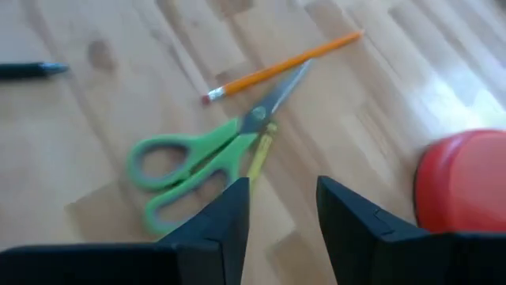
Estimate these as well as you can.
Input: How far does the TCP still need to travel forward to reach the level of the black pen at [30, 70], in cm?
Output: 10.3 cm
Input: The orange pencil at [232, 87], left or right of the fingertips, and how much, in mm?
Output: 31 mm to the left
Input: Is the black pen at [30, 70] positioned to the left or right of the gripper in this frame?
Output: Left
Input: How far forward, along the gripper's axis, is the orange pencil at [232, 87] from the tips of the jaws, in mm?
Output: 126 mm
